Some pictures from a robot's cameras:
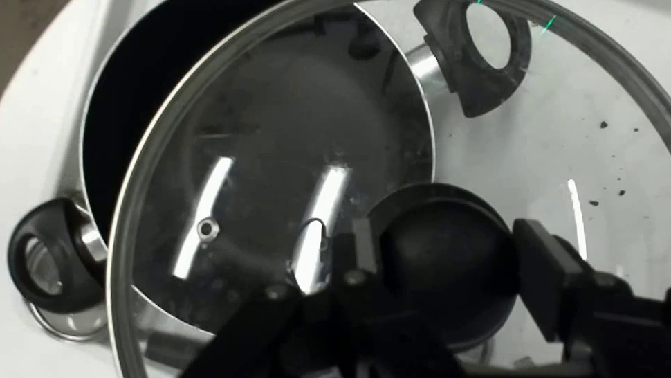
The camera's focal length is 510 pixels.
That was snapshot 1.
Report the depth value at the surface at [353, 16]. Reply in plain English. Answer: The surface at [353, 16] sits about 9.2 inches away.
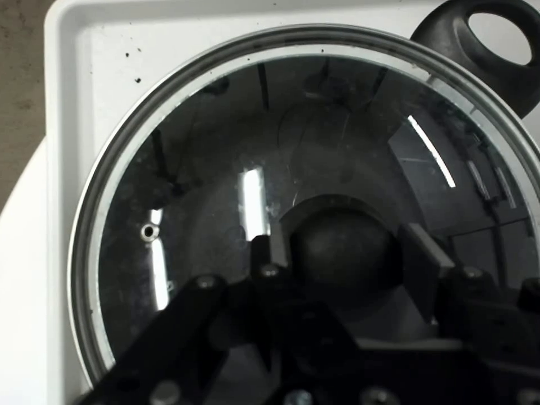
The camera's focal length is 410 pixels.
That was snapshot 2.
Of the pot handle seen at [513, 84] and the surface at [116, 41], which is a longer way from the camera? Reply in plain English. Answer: The surface at [116, 41] is further away.
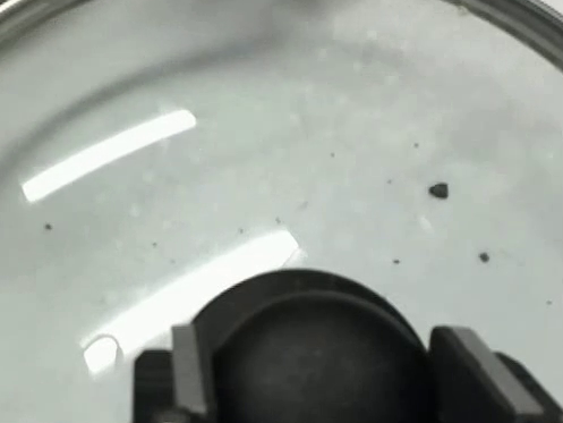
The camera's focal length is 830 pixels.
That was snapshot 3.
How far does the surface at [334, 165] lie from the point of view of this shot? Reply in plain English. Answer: Approximately 11.2 inches.
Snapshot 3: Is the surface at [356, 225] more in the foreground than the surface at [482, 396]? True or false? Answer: false
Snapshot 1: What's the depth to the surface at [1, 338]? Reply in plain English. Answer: It's roughly 20.3 inches from the lens.
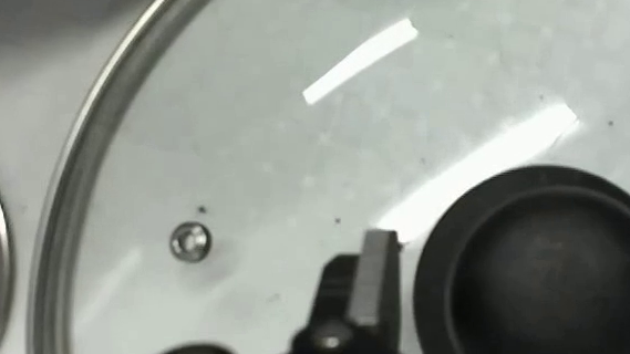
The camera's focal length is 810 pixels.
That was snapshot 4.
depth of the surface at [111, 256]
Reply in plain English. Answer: Estimated at 9.3 inches.
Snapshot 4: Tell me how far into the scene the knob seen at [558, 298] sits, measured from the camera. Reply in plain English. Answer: The depth is 6.8 inches.
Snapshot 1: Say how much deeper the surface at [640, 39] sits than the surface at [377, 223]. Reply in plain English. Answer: It's 8.7 inches deeper.
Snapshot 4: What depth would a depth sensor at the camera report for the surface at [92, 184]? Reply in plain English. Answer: 9.5 inches or so.
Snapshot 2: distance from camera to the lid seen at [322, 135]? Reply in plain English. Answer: Approximately 8.7 inches.
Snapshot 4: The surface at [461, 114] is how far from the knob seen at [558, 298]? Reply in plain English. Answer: Approximately 2.8 inches.
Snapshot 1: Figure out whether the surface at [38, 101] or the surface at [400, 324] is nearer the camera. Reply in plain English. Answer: The nearer one is the surface at [400, 324].
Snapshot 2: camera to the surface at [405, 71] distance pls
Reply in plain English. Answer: 8.6 inches or so.
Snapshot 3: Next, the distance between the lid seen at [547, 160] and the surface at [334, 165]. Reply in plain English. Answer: About 2.7 inches.
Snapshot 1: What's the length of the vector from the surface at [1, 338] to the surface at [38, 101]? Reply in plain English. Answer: Approximately 9.4 inches.
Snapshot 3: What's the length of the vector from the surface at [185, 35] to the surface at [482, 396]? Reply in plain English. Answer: approx 7.2 inches
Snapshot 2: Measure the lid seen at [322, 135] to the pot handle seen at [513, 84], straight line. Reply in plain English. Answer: Close to 4.6 inches.
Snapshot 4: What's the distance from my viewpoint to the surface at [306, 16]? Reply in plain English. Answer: I'd estimate 9.3 inches.
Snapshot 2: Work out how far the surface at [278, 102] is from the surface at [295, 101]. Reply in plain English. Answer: My estimate is 0.4 inches.
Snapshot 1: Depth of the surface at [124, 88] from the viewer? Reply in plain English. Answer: Estimated at 15.0 inches.
